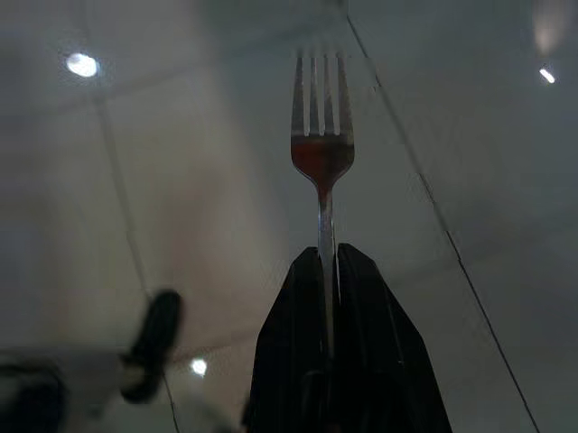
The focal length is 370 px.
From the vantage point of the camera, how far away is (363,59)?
79.4 centimetres

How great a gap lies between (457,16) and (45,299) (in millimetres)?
1090

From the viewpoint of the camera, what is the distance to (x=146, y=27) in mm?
853

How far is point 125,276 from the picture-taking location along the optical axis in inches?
29.05

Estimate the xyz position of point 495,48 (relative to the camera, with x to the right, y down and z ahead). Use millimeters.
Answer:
(461, -370, 812)

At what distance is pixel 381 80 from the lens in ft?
2.551

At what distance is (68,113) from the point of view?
0.833 meters

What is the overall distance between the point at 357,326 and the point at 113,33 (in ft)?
3.252

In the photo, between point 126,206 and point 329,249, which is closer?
point 329,249

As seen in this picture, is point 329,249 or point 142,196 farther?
point 142,196

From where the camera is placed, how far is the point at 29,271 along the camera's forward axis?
801 millimetres

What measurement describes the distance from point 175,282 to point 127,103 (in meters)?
0.424

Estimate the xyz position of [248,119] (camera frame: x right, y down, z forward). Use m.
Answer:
(-0.082, -0.206, 0.798)

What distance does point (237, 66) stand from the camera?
820mm

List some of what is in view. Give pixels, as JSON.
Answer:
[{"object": "fork", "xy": [322, 153]}, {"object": "tiled floor", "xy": [181, 181]}]

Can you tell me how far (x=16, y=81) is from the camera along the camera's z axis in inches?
33.69

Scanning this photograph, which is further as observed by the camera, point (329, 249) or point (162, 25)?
point (162, 25)

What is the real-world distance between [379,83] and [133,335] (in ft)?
2.313
